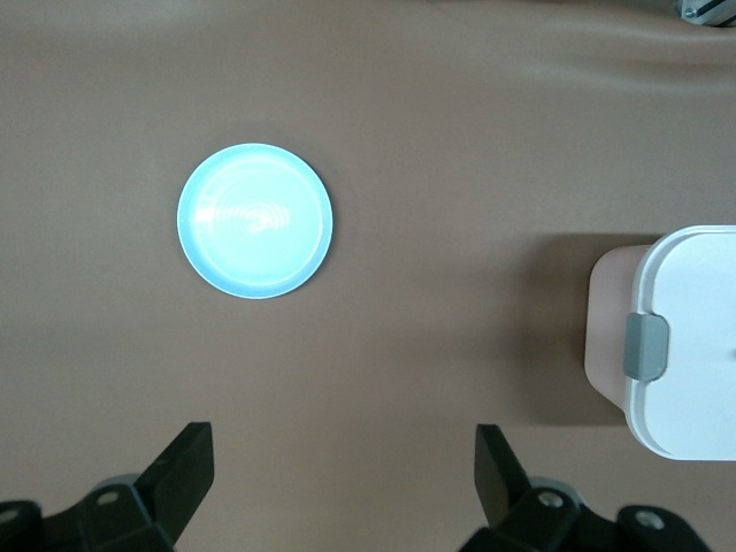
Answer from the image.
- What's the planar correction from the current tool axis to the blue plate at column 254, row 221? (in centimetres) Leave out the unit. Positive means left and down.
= (13.4, -10.1)
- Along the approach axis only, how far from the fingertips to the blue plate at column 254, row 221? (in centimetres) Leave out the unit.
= 39.4
